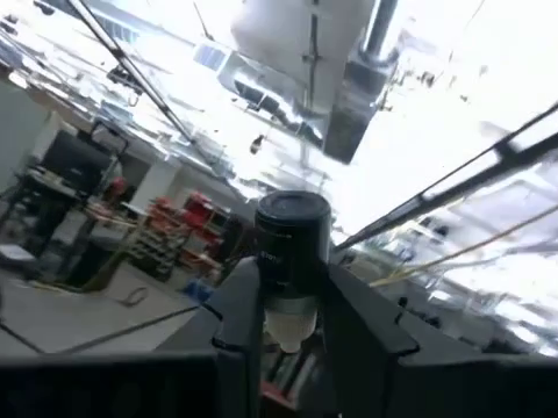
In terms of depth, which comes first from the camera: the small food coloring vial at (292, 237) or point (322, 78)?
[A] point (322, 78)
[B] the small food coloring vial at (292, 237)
[B]
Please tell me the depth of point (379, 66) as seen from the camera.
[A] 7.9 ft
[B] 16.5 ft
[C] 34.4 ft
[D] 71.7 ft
[A]
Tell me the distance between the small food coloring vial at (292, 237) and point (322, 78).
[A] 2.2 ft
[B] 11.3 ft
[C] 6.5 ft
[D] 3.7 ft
[B]
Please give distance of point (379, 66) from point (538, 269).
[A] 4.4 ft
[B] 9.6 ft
[B]
